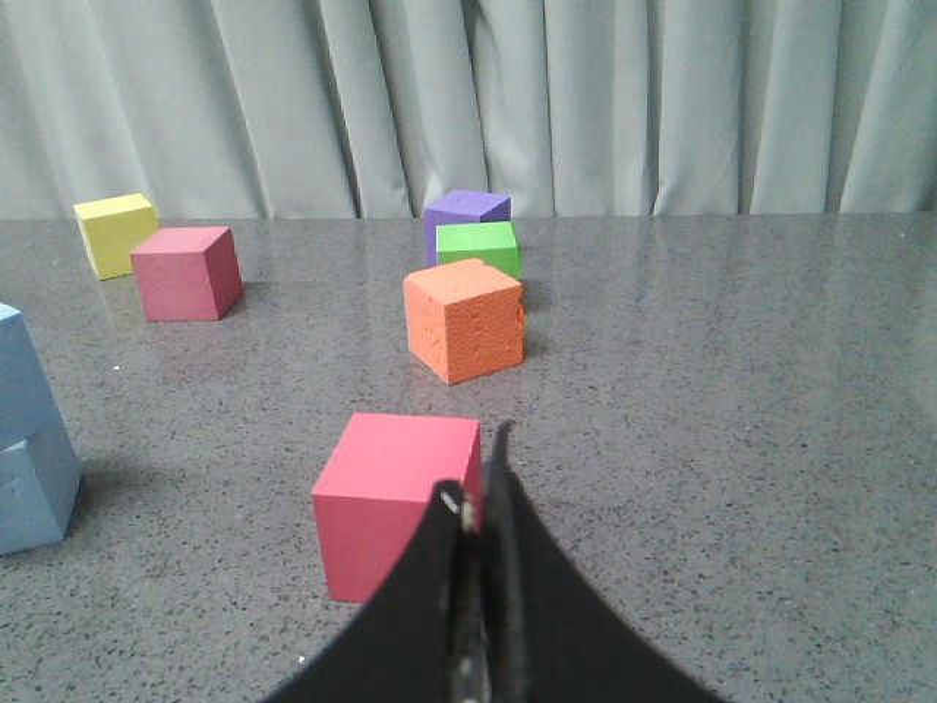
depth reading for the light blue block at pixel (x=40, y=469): 0.36 m.
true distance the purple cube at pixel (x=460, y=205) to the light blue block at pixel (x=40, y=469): 0.40 m.
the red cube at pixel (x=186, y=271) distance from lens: 0.57 m.
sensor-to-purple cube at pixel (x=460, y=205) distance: 0.64 m.
